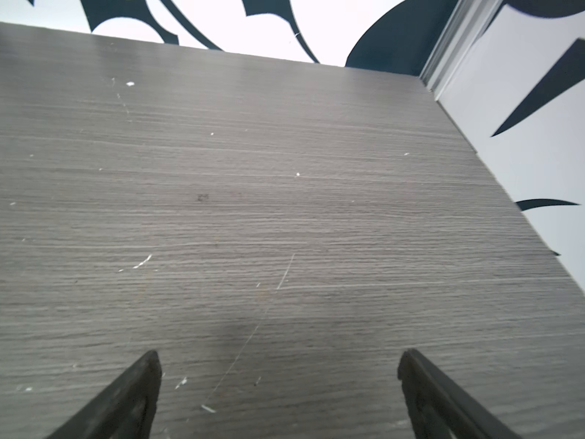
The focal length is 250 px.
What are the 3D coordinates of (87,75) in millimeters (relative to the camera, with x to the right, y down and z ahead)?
(-231, -153, 269)

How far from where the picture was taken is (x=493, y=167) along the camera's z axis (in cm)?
36.2

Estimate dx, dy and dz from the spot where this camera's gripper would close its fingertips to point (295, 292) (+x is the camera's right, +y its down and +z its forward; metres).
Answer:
(0.006, -0.006, 0.068)

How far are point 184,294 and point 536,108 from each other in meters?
0.434

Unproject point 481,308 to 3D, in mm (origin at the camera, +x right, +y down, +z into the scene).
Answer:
(136, 60, 181)

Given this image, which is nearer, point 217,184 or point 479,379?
point 479,379

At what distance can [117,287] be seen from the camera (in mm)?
144

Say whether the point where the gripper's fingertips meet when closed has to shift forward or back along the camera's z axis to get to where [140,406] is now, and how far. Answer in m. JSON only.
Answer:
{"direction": "back", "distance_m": 0.017}

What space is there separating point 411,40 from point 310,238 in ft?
1.353

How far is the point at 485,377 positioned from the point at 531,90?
342 millimetres

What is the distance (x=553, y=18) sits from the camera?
0.299 m

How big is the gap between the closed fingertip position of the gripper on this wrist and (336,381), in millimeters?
61

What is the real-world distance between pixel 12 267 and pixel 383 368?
227 millimetres

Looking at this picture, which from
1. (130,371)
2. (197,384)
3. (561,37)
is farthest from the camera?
(561,37)

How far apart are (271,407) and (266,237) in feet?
0.320

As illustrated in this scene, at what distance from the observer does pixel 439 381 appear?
7.5 cm

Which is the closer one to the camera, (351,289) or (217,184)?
(351,289)

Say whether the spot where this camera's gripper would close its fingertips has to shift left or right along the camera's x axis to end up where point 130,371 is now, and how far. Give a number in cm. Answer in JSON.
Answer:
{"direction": "left", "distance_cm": 4.8}

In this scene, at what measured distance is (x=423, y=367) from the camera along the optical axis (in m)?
0.082

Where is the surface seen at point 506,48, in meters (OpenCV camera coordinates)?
(0.291, -0.217, 0.347)

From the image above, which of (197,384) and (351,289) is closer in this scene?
(197,384)

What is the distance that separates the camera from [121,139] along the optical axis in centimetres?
21.8

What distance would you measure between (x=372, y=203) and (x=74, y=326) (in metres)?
0.224

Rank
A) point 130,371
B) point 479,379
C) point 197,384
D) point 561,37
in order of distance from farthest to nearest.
point 561,37 > point 479,379 > point 197,384 > point 130,371

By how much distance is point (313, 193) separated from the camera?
0.723 ft

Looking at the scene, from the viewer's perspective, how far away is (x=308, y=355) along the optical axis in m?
0.141

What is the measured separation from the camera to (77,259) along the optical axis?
149mm
